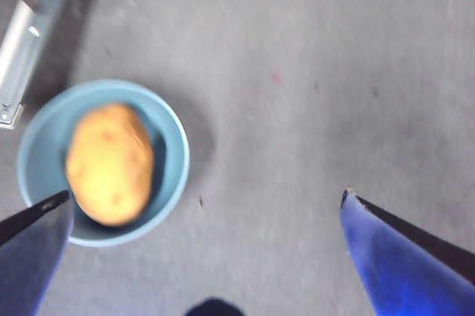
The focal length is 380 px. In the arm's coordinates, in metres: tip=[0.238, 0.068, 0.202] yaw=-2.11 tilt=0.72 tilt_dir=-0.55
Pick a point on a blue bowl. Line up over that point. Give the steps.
Blue bowl: at (48, 136)
Going straight down, the gripper lands at: (201, 239)
Error right in the picture ~ -0.121 m
Error up in the picture ~ 0.073 m
Picture right, in the arm's axes = (cos(yaw), sin(yaw)) = (cos(-2.11), sin(-2.11)) = (-0.513, -0.858)
Picture up, in the arm's axes = (-sin(yaw), cos(yaw)) = (0.858, -0.513)
Move = error right * picture right + error up * picture up = -0.121 * (-0.513, -0.858) + 0.073 * (0.858, -0.513) = (0.125, 0.066) m
Target = tip + move = (0.238, 0.068) + (0.125, 0.066) = (0.363, 0.134) m
Distance to move = sqrt(0.125**2 + 0.066**2) = 0.141 m
Already lined up (within 0.02 m)? 0.141 >= 0.02, so no
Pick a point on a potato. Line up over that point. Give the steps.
Potato: at (110, 153)
Going straight down, the gripper lands at: (201, 239)
Error right in the picture ~ -0.068 m
Error up in the picture ~ 0.056 m
Picture right, in the arm's axes = (cos(yaw), sin(yaw)) = (cos(-2.11), sin(-2.11)) = (-0.513, -0.858)
Picture up, in the arm's axes = (-sin(yaw), cos(yaw)) = (0.858, -0.513)
Move = error right * picture right + error up * picture up = -0.068 * (-0.513, -0.858) + 0.056 * (0.858, -0.513) = (0.083, 0.030) m
Target = tip + move = (0.238, 0.068) + (0.083, 0.030) = (0.321, 0.098) m
Distance to move = sqrt(0.083**2 + 0.030**2) = 0.088 m
Already lined up (within 0.02 m)? 0.088 >= 0.02, so no
